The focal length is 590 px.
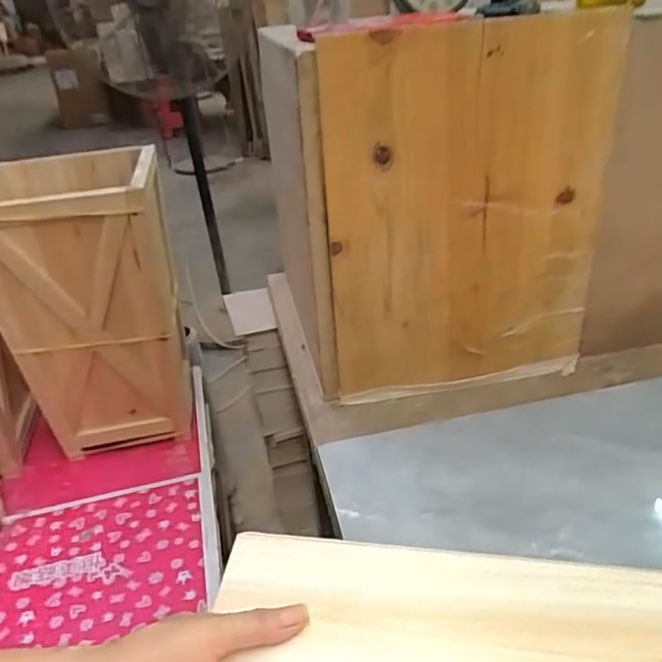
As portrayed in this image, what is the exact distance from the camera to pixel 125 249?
0.841 m

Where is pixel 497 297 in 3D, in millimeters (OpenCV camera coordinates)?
(179, -36, 636)

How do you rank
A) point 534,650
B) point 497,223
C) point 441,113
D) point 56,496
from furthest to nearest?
1. point 56,496
2. point 497,223
3. point 441,113
4. point 534,650

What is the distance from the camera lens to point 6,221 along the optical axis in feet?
2.521

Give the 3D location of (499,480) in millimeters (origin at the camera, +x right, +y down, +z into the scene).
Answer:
(153, 135, 535)

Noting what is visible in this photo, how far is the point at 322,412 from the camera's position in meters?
0.669

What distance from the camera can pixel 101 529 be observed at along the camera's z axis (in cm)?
87.1

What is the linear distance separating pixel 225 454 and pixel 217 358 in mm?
522

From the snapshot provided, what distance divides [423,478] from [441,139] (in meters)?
0.313

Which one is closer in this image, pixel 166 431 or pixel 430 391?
pixel 430 391

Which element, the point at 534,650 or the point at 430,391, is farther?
the point at 430,391

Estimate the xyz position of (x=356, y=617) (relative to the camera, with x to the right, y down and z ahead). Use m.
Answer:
(0.017, 0.192, 0.398)

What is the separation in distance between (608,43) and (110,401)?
0.826 m

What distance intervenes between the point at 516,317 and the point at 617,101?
0.233 m

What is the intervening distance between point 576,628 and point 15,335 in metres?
0.799

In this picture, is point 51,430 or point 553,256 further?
point 51,430

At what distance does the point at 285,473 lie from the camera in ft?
4.125

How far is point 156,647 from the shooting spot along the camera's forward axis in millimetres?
353

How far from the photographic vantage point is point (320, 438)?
0.627 m

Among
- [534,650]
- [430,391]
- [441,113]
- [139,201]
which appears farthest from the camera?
[139,201]

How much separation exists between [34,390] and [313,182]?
624 mm

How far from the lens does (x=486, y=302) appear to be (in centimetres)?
63.7

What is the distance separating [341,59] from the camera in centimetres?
48.8
